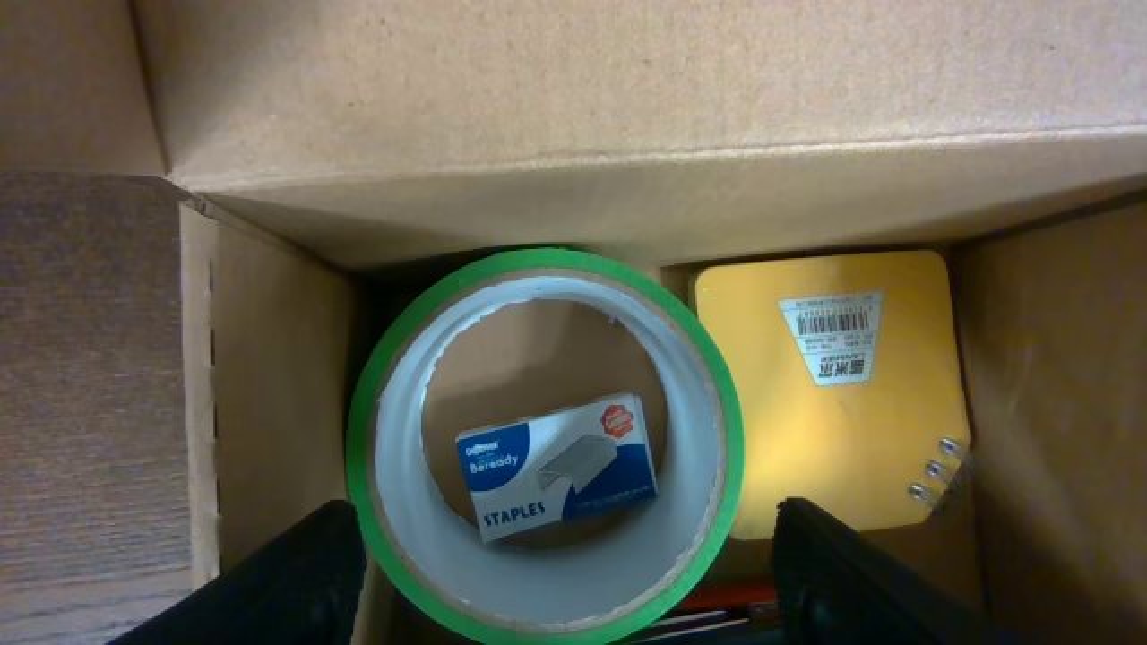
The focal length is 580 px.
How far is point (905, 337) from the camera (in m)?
0.174
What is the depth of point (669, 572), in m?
0.131
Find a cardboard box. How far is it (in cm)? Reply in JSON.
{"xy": [671, 133], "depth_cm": 8.6}
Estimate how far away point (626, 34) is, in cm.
8.2
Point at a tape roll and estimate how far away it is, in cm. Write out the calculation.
Location: (576, 593)
Edges: (348, 446), (742, 446)
Span in the image = 742 - 348 = 394 px
Actual span ≈ 8.9 cm
Distance from the camera = focal length × actual span / span in the image = 580 × 8.9 / 394 = 13.1 cm
